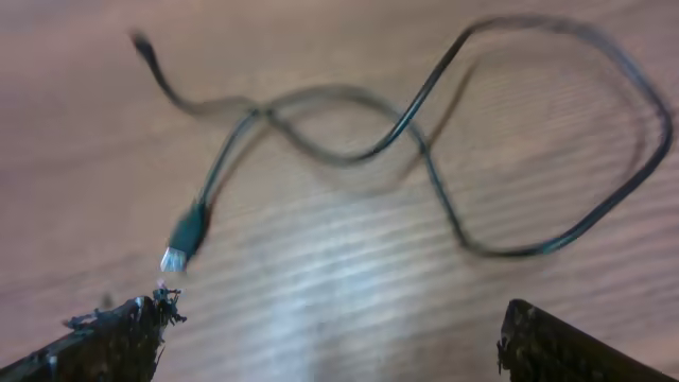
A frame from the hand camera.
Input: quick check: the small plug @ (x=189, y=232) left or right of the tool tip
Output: left
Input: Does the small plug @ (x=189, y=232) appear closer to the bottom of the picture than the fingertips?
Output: no
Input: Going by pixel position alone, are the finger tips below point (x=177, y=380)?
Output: no
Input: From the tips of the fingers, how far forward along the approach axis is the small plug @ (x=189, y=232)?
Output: 0.136 metres
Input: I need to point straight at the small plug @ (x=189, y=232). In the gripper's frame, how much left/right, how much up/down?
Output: left: 0.105 metres, down: 0.058 metres
